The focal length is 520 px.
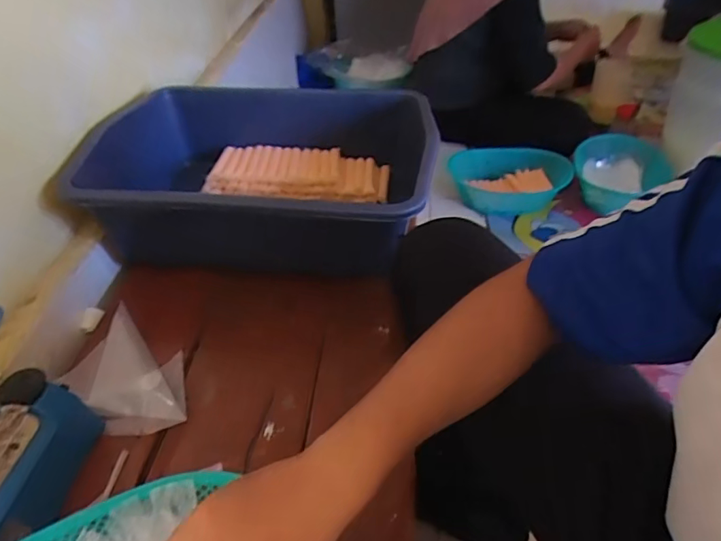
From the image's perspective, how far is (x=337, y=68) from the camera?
2.208m

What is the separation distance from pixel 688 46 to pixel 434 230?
1.218 metres

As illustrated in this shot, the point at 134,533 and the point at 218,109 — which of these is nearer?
the point at 134,533

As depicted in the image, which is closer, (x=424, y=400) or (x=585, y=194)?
(x=424, y=400)

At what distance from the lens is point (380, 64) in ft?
7.238

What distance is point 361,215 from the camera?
2.104 ft

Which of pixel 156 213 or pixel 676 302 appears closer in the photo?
pixel 676 302

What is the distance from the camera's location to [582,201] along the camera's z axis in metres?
1.436

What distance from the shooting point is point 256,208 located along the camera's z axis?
2.160 feet

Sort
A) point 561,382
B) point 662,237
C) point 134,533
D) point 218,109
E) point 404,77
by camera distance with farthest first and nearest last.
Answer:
1. point 404,77
2. point 218,109
3. point 561,382
4. point 134,533
5. point 662,237

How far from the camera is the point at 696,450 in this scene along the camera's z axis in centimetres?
31.6

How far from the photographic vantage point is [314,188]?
894 mm

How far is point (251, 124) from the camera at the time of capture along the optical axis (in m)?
1.032

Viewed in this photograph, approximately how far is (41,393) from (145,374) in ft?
0.405

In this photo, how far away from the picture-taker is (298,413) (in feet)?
1.904

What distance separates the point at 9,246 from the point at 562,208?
1.269 metres

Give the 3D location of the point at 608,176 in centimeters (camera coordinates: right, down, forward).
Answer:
(73.4, -27.9, 154.5)

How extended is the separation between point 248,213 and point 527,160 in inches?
42.12

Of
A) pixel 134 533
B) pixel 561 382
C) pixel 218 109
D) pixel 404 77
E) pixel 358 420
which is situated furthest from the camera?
pixel 404 77

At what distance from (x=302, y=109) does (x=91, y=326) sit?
519 mm

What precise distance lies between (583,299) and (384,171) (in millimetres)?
615

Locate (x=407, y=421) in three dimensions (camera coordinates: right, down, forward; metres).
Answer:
(0.033, 0.106, 0.365)

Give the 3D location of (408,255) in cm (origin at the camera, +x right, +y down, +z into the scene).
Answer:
(5.4, -1.7, 59.0)
